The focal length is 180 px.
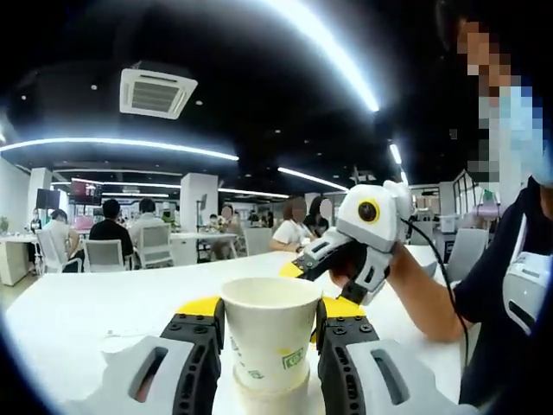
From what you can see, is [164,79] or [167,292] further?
[164,79]

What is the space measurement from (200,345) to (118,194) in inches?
268.03

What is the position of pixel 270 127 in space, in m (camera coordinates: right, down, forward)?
(-0.064, -1.616, 3.014)

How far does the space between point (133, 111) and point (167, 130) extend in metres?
1.045

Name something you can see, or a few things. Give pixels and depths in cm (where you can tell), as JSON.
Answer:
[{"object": "white table", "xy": [95, 302]}, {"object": "white paper cup", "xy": [266, 333], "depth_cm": 9.0}]

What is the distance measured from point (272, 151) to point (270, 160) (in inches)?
20.94

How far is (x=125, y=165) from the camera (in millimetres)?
3912

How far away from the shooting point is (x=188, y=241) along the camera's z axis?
101.17 inches

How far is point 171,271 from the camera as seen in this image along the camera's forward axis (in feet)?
2.601

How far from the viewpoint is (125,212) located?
4.574 metres

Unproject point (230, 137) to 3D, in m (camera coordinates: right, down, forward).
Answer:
(-0.859, -1.567, 3.255)

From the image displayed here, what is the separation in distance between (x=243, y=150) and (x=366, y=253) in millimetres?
4149

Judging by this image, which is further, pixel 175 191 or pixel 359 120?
pixel 175 191

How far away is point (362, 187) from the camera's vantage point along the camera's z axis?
18.9 centimetres

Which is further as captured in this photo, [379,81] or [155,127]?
[155,127]

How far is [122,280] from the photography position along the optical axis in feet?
1.835

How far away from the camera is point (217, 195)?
5.361 m

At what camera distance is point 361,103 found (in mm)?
2110
